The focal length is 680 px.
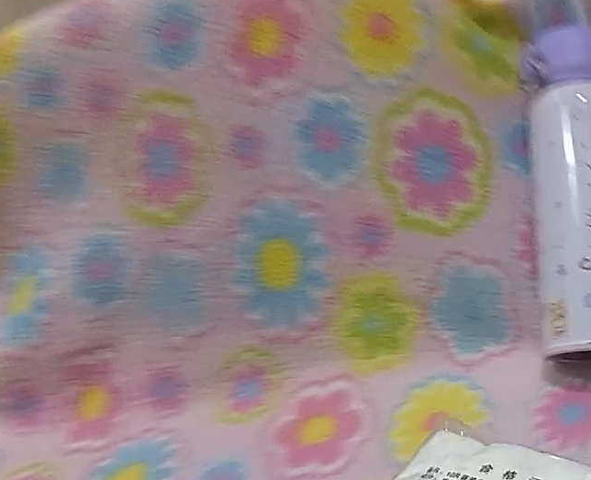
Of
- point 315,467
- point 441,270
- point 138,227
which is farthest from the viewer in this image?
point 138,227

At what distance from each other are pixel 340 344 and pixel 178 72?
197mm

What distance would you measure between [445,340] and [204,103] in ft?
0.670

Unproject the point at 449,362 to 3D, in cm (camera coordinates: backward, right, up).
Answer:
(-37.2, 8.6, -6.8)

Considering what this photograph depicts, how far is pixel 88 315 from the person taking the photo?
43.4 cm

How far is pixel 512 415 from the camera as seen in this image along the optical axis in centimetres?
32.3

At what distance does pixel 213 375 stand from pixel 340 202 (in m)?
0.129

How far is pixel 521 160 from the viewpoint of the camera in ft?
1.261

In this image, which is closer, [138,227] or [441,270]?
[441,270]

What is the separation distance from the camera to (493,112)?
15.18 inches

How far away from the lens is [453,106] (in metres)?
0.384

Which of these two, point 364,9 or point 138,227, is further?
point 138,227

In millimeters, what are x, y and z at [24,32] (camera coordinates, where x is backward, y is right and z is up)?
(-441, -193, 152)

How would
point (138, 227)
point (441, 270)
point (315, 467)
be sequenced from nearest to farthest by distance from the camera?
point (315, 467)
point (441, 270)
point (138, 227)

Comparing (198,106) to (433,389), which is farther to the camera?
(198,106)

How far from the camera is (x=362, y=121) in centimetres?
39.3

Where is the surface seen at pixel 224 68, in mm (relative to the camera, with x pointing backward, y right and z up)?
(-411, -46, 106)

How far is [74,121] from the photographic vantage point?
1.441ft

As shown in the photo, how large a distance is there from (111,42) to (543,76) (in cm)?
26.8

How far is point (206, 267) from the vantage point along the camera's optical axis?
41.7 centimetres

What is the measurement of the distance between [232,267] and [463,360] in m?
0.148

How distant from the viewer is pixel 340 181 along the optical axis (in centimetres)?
39.7

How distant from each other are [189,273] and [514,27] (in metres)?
0.247
